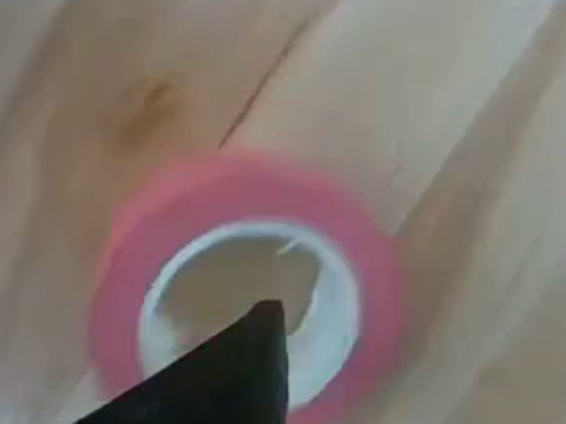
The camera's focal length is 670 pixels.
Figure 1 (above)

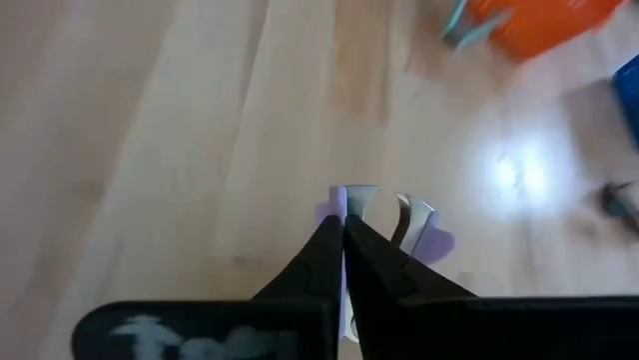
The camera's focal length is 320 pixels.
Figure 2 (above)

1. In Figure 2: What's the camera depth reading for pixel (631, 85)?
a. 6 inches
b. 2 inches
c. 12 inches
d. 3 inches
c
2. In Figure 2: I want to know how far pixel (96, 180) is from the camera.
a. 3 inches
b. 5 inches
b
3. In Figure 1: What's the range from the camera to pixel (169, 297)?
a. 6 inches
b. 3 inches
a
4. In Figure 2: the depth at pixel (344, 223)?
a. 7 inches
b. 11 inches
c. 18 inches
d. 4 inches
d
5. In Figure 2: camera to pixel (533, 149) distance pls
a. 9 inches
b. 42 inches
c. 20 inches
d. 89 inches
a
